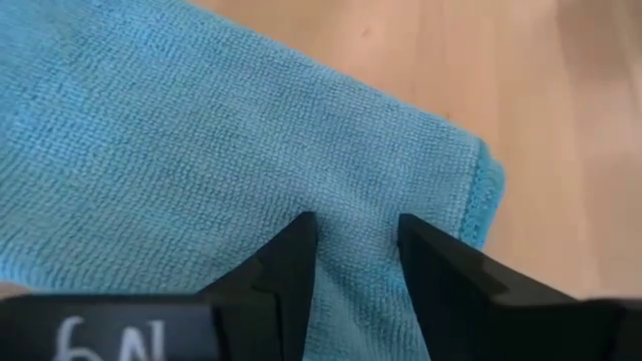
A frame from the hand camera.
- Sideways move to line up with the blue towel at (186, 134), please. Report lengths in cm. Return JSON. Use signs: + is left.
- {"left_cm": 5.8}
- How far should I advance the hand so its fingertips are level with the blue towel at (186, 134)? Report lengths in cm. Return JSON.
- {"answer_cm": 1.6}
